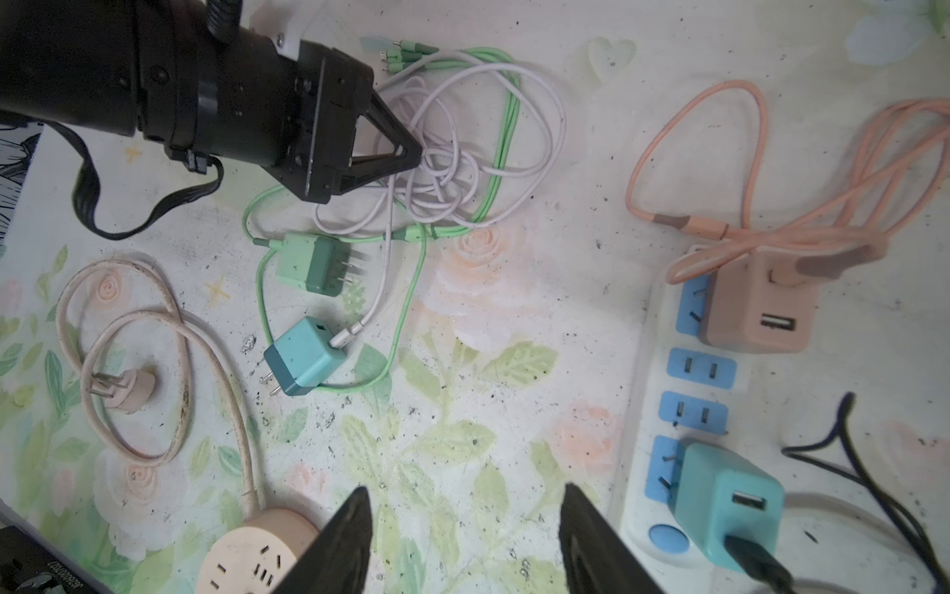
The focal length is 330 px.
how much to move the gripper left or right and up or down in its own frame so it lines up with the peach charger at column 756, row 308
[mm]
The alignment correction needed for the peach charger at column 756, row 308 in the tool frame is 129 mm to the right and 24 mm up.
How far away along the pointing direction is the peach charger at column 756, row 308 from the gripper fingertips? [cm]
About 6.8 cm, forward only.
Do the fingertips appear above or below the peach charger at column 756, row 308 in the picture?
In the picture, the fingertips are below the peach charger at column 756, row 308.
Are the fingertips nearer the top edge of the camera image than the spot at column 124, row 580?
Yes.
